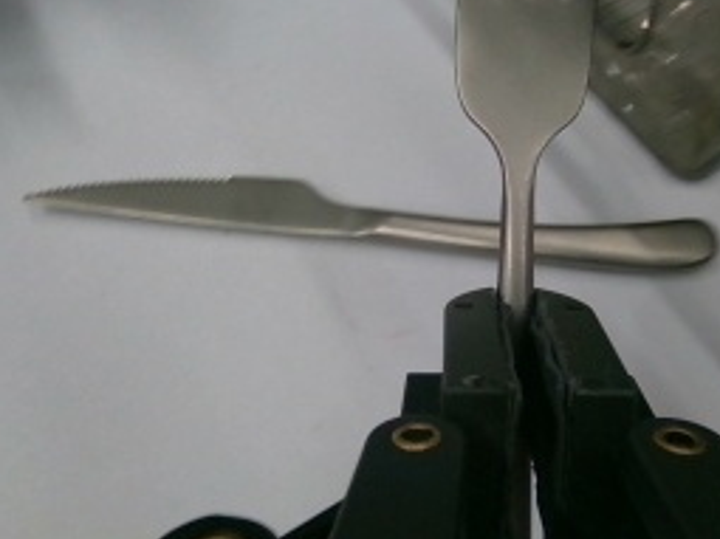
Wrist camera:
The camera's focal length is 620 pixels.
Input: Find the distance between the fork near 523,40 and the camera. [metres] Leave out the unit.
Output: 0.105
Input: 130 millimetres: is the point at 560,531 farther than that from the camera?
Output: No.
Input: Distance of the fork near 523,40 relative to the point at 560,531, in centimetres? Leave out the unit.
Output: 8.0
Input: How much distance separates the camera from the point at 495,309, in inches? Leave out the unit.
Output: 3.6
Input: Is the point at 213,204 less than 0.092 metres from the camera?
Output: No.
